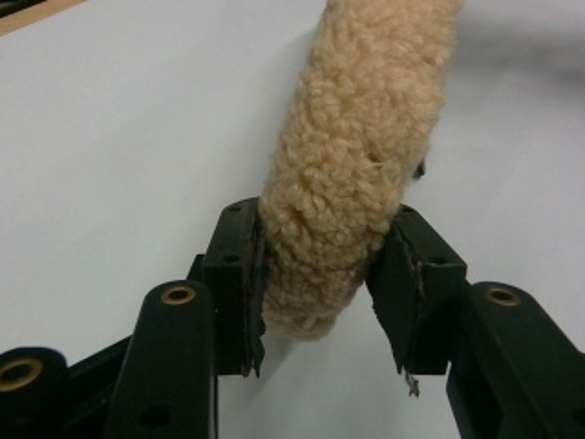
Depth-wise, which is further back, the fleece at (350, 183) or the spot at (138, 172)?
spot at (138, 172)

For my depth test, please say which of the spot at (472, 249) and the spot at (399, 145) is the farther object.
spot at (472, 249)

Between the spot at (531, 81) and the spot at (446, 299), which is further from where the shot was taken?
spot at (531, 81)

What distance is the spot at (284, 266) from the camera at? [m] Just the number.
0.094

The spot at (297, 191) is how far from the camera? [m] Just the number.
0.089

